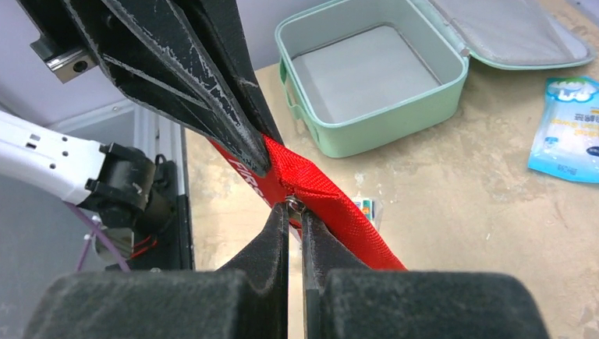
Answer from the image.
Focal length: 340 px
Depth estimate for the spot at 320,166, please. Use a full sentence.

From where the picture was taken, the spot at 320,166 is about 51.0 cm away.

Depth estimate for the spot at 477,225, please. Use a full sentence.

From where the picture was taken, the spot at 477,225 is about 41.8 cm away.

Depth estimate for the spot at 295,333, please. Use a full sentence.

From where the picture was taken, the spot at 295,333 is about 8.2 cm away.

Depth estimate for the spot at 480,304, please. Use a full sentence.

From where the picture was taken, the spot at 480,304 is about 3.2 cm away.

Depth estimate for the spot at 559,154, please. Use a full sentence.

From where the picture was taken, the spot at 559,154 is about 43.4 cm away.

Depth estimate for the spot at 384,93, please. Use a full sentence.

From where the picture was taken, the spot at 384,93 is about 54.5 cm away.

